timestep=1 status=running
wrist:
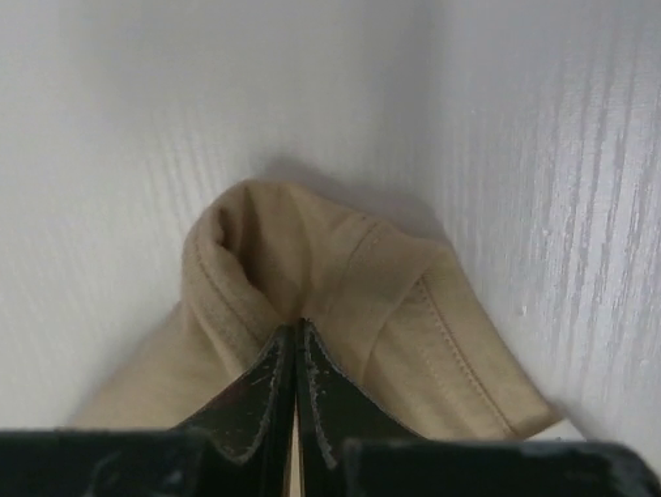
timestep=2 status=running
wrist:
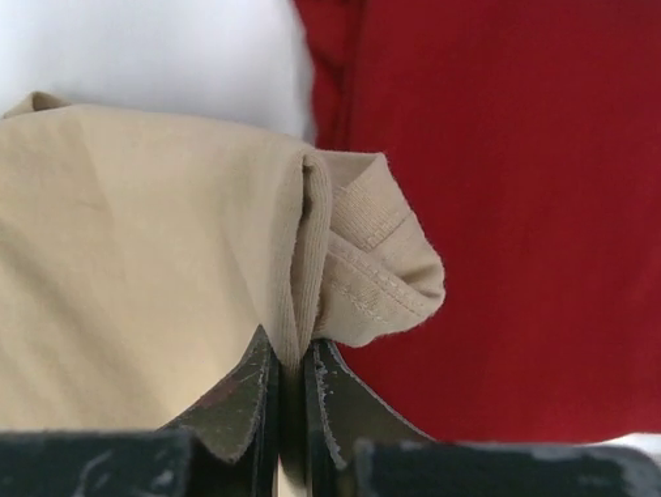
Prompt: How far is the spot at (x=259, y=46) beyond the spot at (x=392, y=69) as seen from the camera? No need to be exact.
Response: How much farther the spot at (x=259, y=46) is than the spot at (x=392, y=69) from the camera: 4 centimeters.

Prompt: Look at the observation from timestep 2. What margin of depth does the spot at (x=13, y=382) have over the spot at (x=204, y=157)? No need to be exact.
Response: Behind the spot at (x=204, y=157), at a greater camera distance, sits the spot at (x=13, y=382), by 7 centimeters.

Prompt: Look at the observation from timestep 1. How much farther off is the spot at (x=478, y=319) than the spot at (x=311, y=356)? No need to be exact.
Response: The distance from the camera to the spot at (x=478, y=319) minus the distance to the spot at (x=311, y=356) comes out to 3 centimeters.

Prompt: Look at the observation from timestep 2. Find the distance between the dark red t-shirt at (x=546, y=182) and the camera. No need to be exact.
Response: The dark red t-shirt at (x=546, y=182) lies at roughly 26 centimeters from the camera.

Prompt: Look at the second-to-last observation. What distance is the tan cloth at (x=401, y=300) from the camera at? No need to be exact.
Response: Relative to the camera, the tan cloth at (x=401, y=300) sits at a depth of 14 centimeters.

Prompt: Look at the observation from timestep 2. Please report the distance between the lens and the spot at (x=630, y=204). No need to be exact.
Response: Looking through the camera, the spot at (x=630, y=204) is about 27 centimeters away.

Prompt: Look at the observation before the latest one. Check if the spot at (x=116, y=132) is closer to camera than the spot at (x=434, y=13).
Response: Nope.

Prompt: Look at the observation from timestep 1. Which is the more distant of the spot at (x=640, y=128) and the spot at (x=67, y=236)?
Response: Between the spot at (x=67, y=236) and the spot at (x=640, y=128), the one that lies farther from the camera is the spot at (x=67, y=236).

